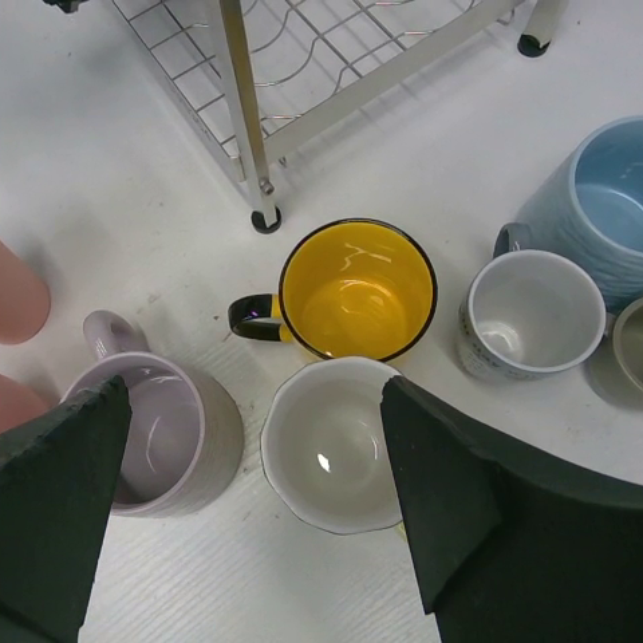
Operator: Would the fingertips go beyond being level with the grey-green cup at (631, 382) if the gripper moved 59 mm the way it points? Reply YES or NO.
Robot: NO
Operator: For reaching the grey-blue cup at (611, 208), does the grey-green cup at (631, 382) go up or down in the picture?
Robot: up
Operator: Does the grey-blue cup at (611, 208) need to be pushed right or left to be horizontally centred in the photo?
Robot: left
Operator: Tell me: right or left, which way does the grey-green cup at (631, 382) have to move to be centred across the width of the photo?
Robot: left
